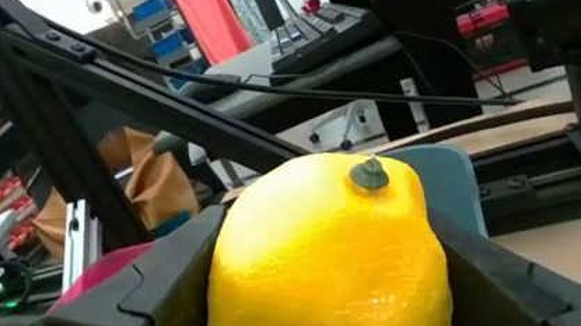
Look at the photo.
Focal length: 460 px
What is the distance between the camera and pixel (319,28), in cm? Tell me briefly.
Maybe 67.2 centimetres.
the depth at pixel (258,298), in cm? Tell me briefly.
8.0 centimetres, roughly.
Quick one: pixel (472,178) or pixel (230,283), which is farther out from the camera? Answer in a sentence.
That's pixel (472,178).
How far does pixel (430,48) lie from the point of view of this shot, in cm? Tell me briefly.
About 59.4 centimetres from the camera.
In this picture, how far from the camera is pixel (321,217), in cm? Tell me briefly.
About 8.4 centimetres.
